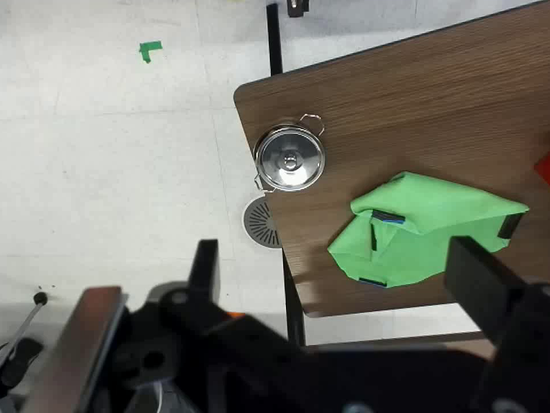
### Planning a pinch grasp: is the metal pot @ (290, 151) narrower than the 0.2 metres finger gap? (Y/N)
Y

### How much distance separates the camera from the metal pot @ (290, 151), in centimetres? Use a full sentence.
The z-distance from the camera to the metal pot @ (290, 151) is 61.7 centimetres.

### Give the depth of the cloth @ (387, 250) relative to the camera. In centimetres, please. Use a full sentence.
Measured from the camera, the cloth @ (387, 250) is 70.7 centimetres away.

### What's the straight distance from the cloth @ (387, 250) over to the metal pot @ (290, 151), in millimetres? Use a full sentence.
The vector from the cloth @ (387, 250) to the metal pot @ (290, 151) has a length of 246 millimetres.

